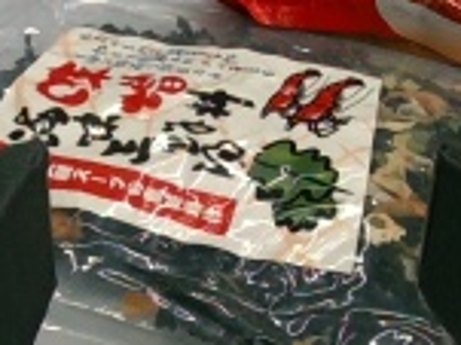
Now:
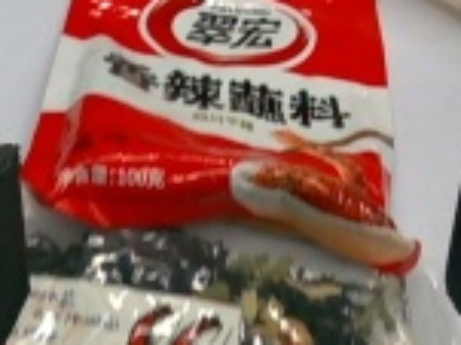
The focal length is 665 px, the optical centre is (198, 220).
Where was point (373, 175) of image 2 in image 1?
out of view
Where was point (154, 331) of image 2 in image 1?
[305, 81]
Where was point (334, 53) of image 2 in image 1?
out of view
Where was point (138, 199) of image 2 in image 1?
[295, 1]
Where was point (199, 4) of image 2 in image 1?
out of view
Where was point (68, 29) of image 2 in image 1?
out of view
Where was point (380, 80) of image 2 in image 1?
out of view
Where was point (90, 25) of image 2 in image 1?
out of view
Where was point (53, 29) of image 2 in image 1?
out of view
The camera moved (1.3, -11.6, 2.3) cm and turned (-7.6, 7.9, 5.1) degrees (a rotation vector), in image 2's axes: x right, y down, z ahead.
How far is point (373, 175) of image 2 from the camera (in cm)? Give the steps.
Same point in image 1: out of view, so can't triangulate
Estimated depth ≈ 25.8 cm
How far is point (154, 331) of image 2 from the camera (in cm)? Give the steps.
Same point in image 1: (305, 81)
Lens distortion: small
With the camera's turn undone = (305, 81) rotated by (7.6, -7.9, -5.1) degrees = (198, -17)
Disparity in y = -17 - 331 = -348 px
Pixels from centre = -17 - 220 = -237 px
Depth = (focal length × move down - pixels from centre × move ahead) / disparity = (665 × (-11.6) - (-237) × 2.3) / (-348) = (-7714 - (-545.1)) / (-348) = -7168.9 / (-348) = 20.6 cm
